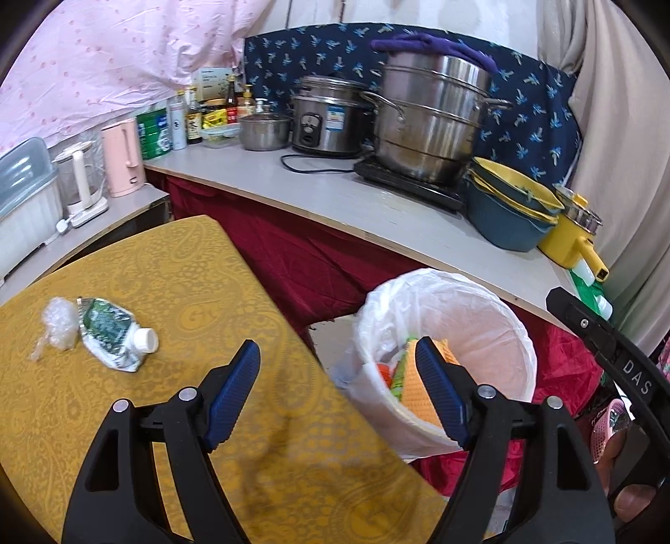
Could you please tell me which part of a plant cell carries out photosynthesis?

The chloroplast

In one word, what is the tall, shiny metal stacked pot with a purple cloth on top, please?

Steamer

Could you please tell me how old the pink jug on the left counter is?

I can't tell the jug's age from the photo.

What's the distance between the lined white bin at (515, 330) and the yellow-clothed table at (176, 268) (cm)? A rough figure will do.

Around 52 cm.

Judging from the image, how far is pixel (455, 345) from pixel (486, 196) (cm)? A rough figure will do.

Around 30 cm.

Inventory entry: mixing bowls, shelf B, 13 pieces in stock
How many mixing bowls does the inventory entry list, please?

13 pieces

What's the z-distance of the yellow-clothed table at (176, 268) from the camera (cm)? A rough figure will do.

Around 34 cm.

What's the z-distance of pixel (503, 153) from the camera (cm)? A rough figure will do.

Around 66 cm.

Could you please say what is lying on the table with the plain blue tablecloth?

The tablecloth is actually patterned yellow, and a capped pouch and a crumpled piece of clear plastic are lying on it.

